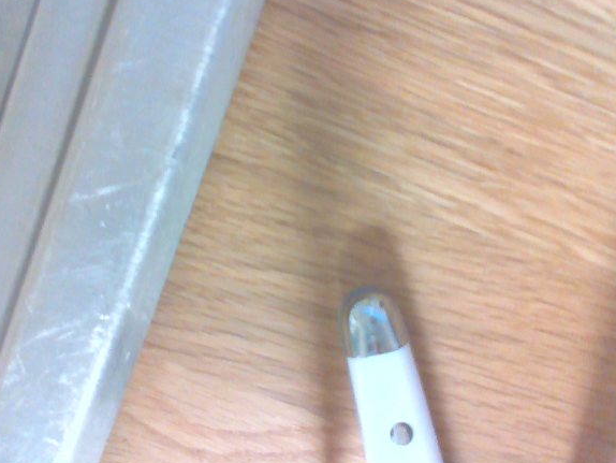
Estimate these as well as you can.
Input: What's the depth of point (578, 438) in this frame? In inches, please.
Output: About 5.1 in from the camera.
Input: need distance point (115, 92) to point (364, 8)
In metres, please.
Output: Just about 0.047 m.
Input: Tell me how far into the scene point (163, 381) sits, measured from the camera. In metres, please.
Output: Point (163, 381) sits about 0.130 m away.
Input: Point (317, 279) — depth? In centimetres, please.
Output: Roughly 12.6 cm from the viewpoint.
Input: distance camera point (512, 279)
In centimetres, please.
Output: Looks like 12.5 cm.
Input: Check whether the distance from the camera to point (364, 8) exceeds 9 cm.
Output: Yes.
